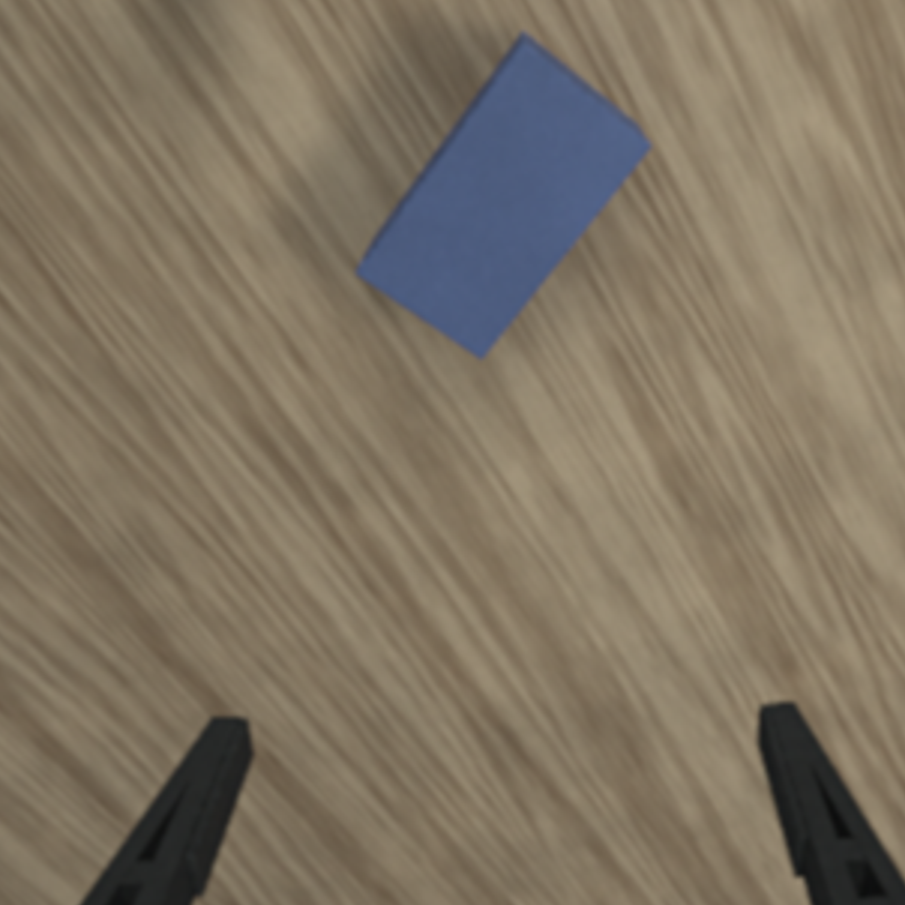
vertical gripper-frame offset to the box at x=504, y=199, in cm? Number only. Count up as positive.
+0.9
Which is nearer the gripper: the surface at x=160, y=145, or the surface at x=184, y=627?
surface at x=160, y=145
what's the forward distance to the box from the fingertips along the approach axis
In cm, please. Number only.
25.8
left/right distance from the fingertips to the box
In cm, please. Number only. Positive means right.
-0.8
